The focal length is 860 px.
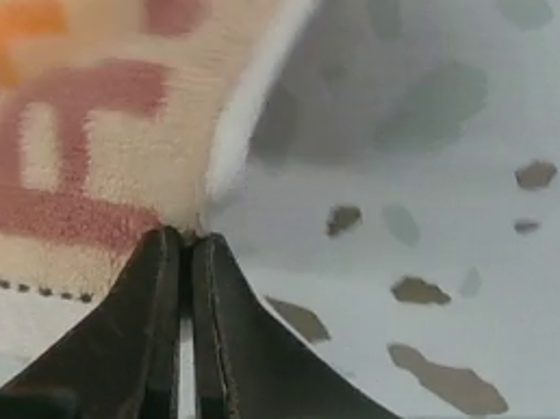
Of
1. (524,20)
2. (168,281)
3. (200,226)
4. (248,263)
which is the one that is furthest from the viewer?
(248,263)

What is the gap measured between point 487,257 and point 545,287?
15mm

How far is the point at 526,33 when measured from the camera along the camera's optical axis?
175 mm

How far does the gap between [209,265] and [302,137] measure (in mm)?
79

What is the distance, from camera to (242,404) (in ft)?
0.251

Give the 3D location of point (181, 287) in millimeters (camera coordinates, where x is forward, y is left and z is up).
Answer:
(118, 14, -11)

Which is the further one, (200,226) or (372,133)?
(372,133)

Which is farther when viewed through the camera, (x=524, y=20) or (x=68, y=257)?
(x=524, y=20)

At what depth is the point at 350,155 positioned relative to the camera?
0.196 m

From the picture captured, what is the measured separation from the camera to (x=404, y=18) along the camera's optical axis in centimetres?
17.9

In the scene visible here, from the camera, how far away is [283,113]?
19.5cm

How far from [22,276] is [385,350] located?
98mm

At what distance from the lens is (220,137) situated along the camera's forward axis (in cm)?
14.3

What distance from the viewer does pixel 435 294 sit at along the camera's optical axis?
207 millimetres

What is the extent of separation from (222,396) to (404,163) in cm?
12.2

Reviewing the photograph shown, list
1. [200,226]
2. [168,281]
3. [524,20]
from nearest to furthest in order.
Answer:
[168,281] → [200,226] → [524,20]

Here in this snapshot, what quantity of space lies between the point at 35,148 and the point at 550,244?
0.113m

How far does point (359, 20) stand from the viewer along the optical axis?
0.182 metres

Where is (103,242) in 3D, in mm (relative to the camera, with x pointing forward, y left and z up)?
(149, 31, -6)

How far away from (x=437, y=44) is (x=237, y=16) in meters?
0.043

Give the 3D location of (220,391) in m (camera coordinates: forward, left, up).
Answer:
(0.082, 0.006, -0.017)

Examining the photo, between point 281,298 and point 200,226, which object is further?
point 281,298

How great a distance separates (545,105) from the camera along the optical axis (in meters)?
0.181
